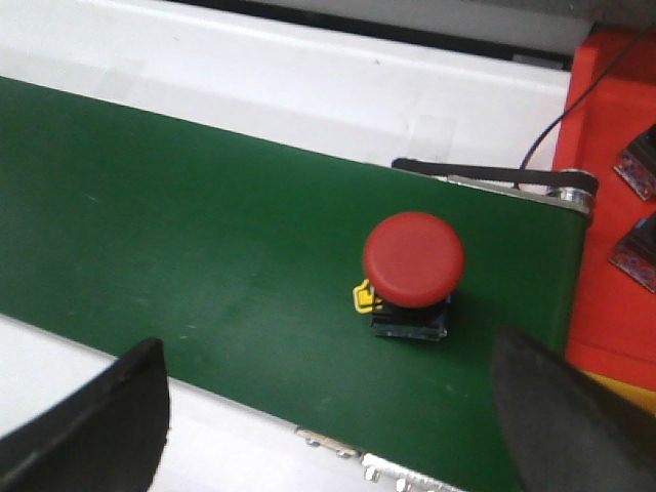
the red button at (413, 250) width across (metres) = 0.038
